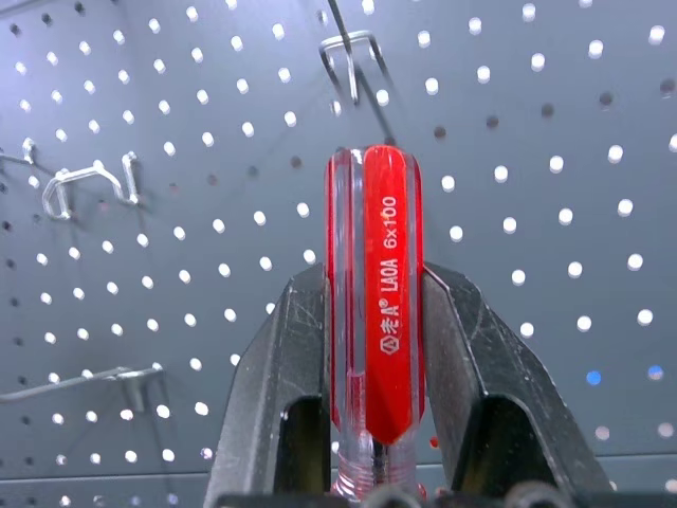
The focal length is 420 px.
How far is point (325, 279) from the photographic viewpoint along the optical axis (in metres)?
0.092

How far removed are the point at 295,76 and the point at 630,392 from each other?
0.214 m

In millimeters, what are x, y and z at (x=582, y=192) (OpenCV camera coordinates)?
(108, -28, 183)

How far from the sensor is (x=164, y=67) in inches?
8.85

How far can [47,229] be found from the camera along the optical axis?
24.5 cm

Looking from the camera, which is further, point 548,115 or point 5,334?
point 5,334

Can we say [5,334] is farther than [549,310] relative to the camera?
Yes

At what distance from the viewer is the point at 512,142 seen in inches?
7.47

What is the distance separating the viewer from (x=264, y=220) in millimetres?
217

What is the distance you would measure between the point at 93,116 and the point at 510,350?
0.840ft

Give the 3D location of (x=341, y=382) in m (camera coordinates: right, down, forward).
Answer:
(0.001, 0.028, 0.091)

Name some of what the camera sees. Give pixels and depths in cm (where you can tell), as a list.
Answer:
- wire hook [351,77]
- pegboard [530,212]: 18.8 cm
- red-handled screwdriver [380,297]: 8.8 cm

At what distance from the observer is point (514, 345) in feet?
0.230

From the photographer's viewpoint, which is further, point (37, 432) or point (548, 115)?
point (37, 432)

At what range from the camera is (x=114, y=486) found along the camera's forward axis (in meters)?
0.238

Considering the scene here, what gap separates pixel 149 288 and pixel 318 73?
14.7 centimetres

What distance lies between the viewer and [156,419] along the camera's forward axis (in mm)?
233

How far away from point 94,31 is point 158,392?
207 mm
